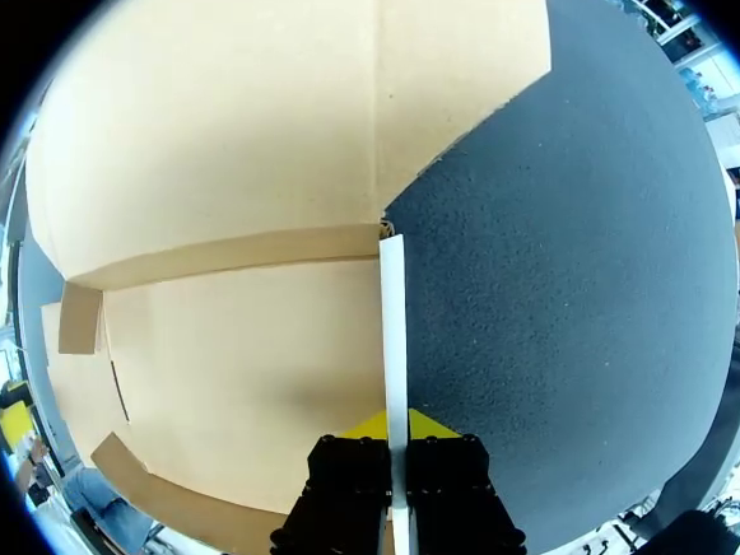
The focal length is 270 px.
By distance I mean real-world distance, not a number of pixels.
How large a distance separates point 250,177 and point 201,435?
12.5cm

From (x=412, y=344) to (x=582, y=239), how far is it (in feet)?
0.305

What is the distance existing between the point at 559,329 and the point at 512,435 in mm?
55

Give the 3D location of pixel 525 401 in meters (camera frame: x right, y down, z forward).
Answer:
(0.069, 0.054, 0.095)

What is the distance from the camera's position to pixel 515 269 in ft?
0.317

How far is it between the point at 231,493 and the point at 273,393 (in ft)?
0.277

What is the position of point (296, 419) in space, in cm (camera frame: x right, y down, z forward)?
(-3.1, 5.6, 9.5)

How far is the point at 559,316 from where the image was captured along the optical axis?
95 mm

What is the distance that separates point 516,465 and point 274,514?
135mm

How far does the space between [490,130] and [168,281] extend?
16.0 centimetres

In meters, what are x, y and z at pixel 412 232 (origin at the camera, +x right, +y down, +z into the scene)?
(0.016, -0.017, 0.100)

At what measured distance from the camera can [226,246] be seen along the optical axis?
0.329 feet

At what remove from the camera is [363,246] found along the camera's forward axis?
102 mm

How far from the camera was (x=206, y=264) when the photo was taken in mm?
100

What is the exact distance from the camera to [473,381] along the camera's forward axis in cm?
9.8

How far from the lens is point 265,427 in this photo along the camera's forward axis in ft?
0.314

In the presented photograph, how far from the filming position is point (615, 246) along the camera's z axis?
0.093 metres

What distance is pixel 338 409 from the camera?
9.5 cm
